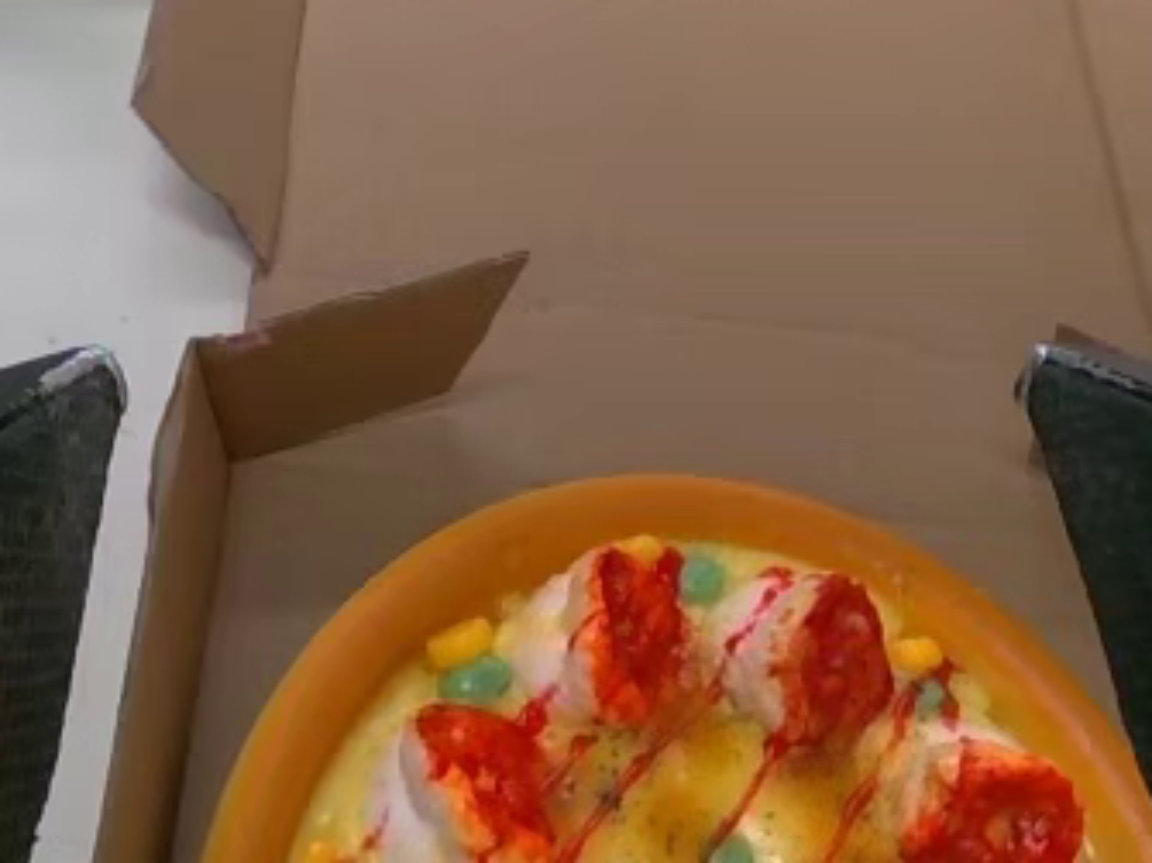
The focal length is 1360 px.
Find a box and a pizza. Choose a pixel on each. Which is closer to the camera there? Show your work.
Box: pixel (837, 53), depth ≈ 35.2 cm
Pizza: pixel (686, 816), depth ≈ 22.1 cm
Compare the depths: 22.1 < 35.2
Closer to the camera: pizza
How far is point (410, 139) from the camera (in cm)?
31.5
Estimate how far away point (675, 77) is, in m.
0.339
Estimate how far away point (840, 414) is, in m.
0.289
